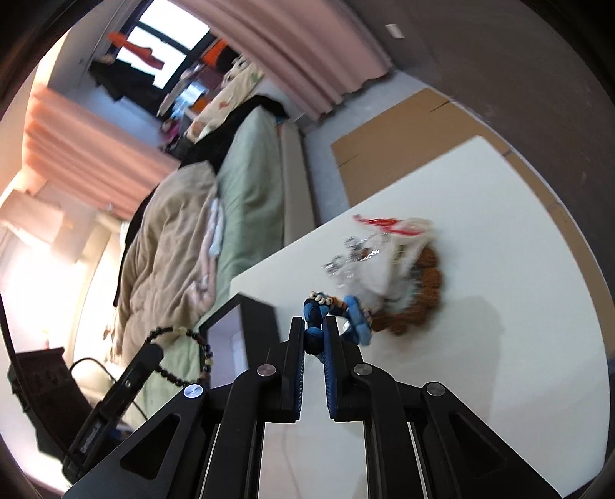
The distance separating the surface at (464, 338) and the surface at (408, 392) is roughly 12 cm.
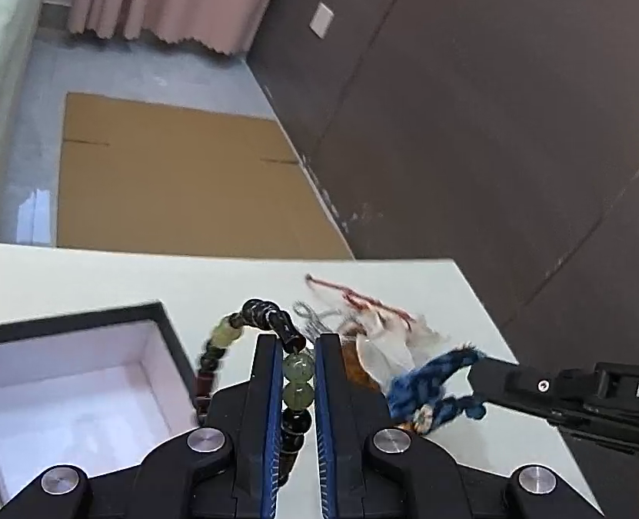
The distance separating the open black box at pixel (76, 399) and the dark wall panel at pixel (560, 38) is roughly 86 cm.
